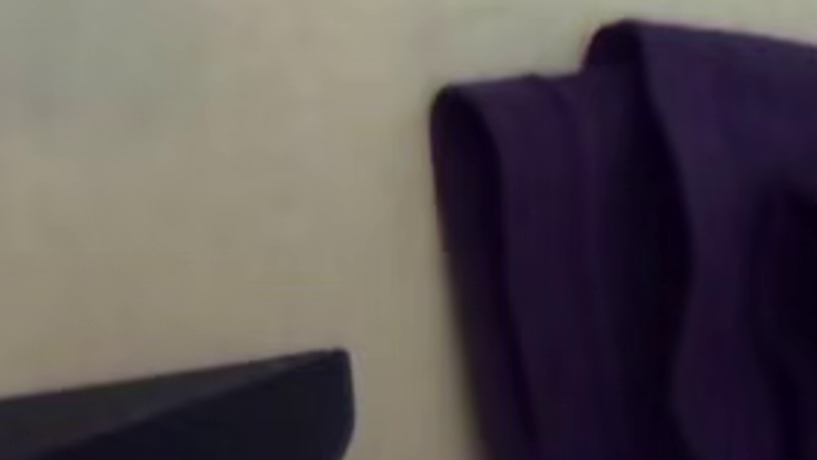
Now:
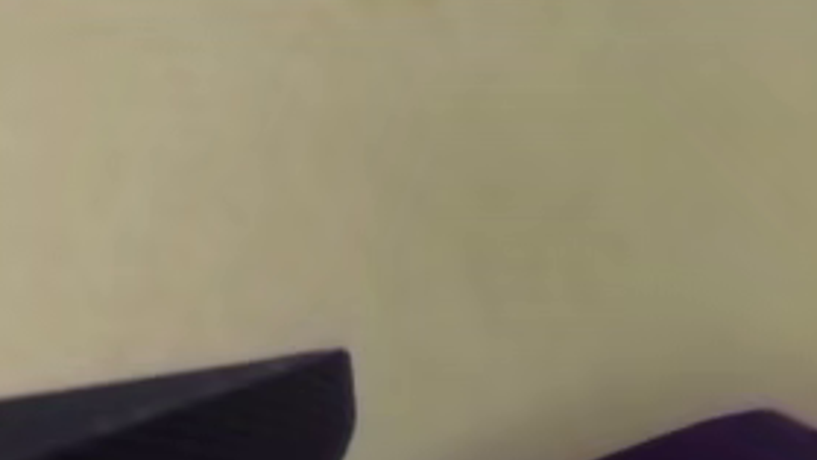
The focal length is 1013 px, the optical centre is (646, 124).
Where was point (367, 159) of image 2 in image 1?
out of view
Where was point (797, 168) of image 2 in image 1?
out of view
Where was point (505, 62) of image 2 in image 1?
out of view
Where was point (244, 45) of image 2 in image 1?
out of view
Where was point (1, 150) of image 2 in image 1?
out of view
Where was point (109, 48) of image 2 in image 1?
out of view
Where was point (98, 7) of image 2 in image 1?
out of view
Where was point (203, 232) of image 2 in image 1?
out of view
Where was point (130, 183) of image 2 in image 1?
out of view
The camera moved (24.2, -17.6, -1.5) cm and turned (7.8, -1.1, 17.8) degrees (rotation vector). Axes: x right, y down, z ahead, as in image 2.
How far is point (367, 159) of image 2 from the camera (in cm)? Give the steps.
In image 1: out of view, so can't triangulate
Estimated depth ≈ 41.0 cm
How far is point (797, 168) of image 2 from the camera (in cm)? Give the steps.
In image 1: out of view, so can't triangulate
Estimated depth ≈ 52.7 cm
